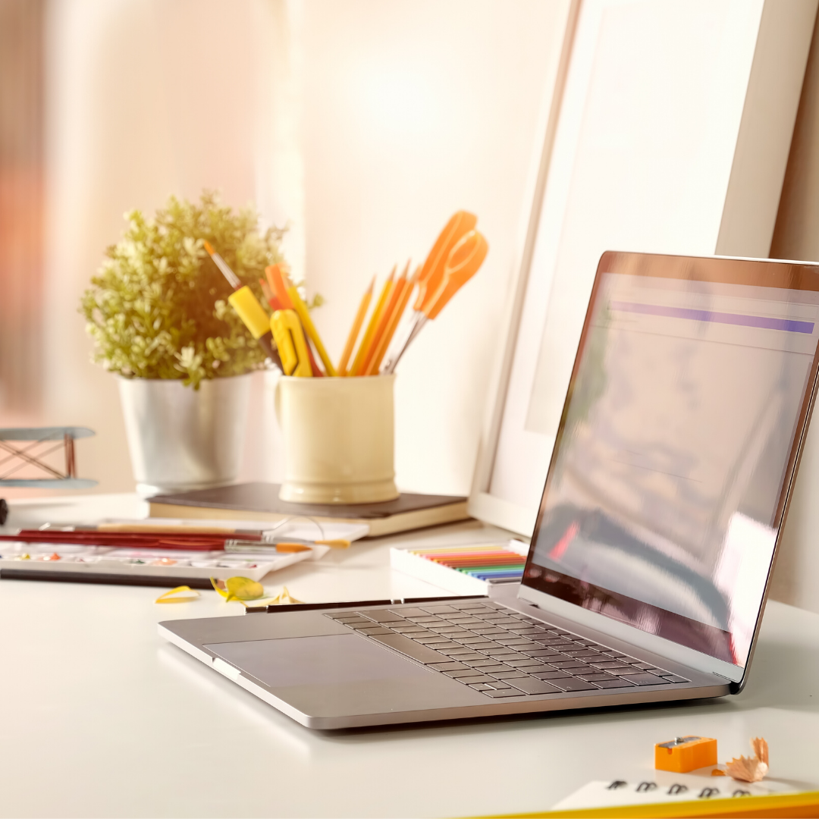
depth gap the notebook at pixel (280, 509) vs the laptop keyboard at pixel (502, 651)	12 inches
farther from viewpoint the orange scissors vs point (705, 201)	the orange scissors
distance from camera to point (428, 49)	52 inches
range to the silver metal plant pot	50 inches
